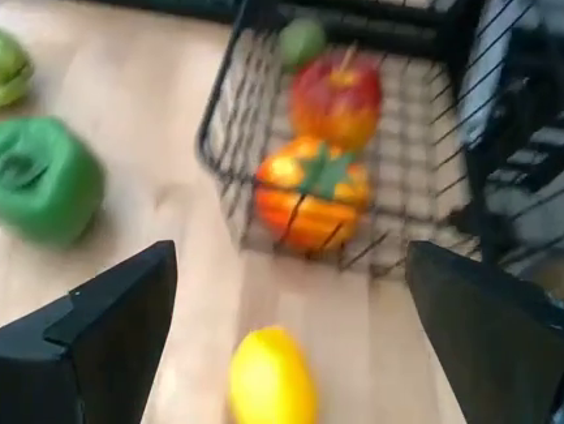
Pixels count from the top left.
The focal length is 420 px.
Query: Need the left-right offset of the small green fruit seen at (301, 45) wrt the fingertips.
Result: right 3.3 centimetres
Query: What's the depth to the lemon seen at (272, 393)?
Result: 22.4 centimetres
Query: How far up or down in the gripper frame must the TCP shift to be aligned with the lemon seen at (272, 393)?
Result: down 12.1 centimetres
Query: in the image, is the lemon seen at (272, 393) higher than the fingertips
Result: no
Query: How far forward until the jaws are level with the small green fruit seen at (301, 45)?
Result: 33.3 centimetres
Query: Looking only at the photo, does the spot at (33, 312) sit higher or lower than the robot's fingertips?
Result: lower
